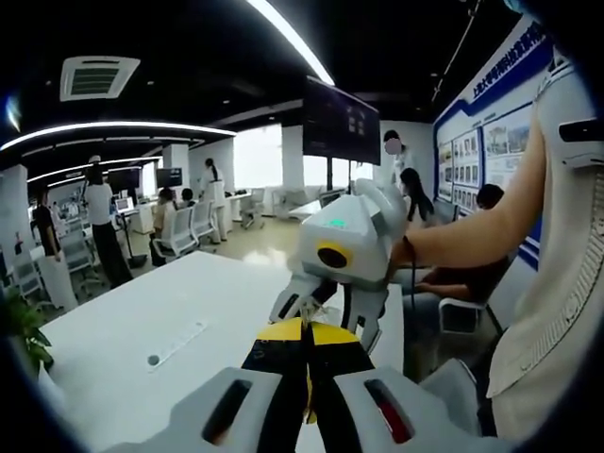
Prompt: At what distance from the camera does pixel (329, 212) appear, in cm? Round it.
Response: ~14 cm

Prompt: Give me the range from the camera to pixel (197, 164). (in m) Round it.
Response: ~5.94 m

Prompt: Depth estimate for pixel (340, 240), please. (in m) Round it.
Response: ~0.13 m

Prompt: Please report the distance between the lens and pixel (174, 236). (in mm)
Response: ~2101 mm

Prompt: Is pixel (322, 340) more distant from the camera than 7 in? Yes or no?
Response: no

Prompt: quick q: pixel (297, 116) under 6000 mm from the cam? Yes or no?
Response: yes

